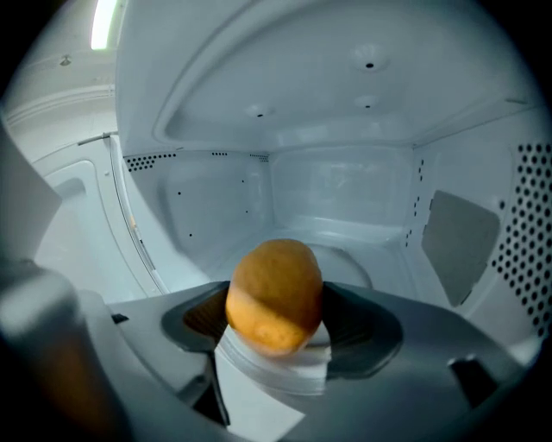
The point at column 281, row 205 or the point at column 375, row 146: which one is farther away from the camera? point at column 281, row 205
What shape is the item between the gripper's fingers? Roughly round, like a ball.
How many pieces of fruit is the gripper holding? Just one.
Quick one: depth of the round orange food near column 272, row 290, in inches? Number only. 2.6
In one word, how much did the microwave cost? Unknown; the photo can't show its price.
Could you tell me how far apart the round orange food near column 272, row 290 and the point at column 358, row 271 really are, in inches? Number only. 5.9
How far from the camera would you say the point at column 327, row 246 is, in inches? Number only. 8.7
